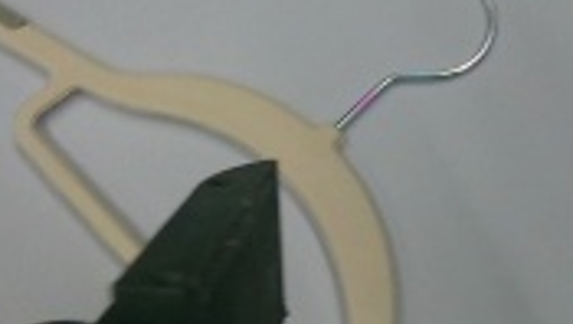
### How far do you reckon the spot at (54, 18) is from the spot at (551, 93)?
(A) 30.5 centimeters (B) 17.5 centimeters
B

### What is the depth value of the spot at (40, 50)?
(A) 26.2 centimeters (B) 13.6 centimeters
A

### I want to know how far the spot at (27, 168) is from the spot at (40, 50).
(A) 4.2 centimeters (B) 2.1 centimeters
A

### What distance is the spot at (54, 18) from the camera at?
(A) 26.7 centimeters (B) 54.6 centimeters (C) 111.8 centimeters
A

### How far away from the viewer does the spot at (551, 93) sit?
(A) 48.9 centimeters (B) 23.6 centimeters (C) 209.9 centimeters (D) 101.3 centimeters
B

